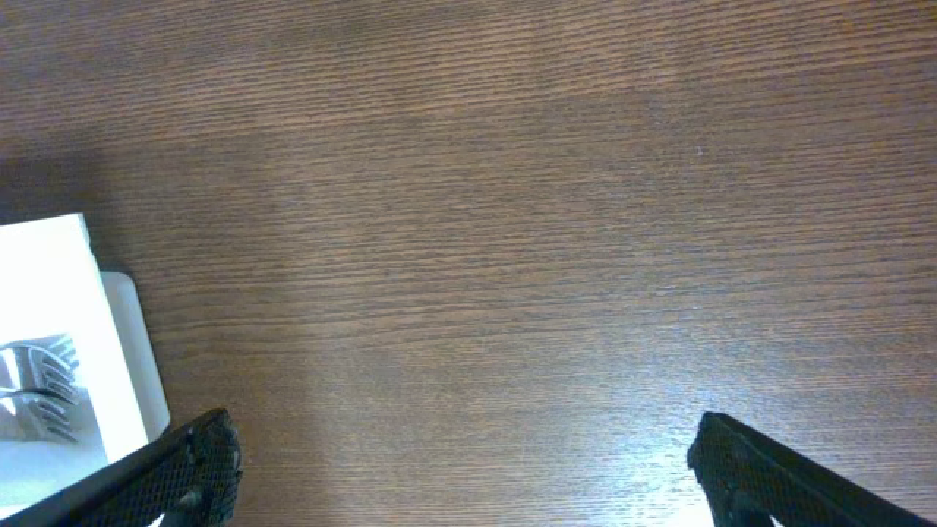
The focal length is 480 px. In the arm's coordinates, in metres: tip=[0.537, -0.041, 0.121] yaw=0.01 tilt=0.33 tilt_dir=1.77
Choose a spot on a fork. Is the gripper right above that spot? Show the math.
Fork: at (34, 368)
Going straight down, the gripper lands at: (482, 308)
Gap right in the image ≈ -0.218 m
Gap up in the image ≈ -0.032 m
Image right, in the arm's axes = (cos(yaw), sin(yaw)) = (cos(0.01), sin(0.01)) = (1.000, 0.010)
Image up, in the arm's axes = (-sin(yaw), cos(yaw)) = (-0.010, 1.000)
Move = gap right × image right + gap up × image up = -0.218 × (1.000, 0.010) + (-0.032) × (-0.010, 1.000) = (-0.218, -0.034) m
New position = tip + move = (0.537, -0.041) + (-0.218, -0.034) = (0.319, -0.075) m
Distance to move = √((-0.218)² + (-0.034)²) = 0.221 m
Lined up (within 0.02 m)? 0.221 ≥ 0.02, so no
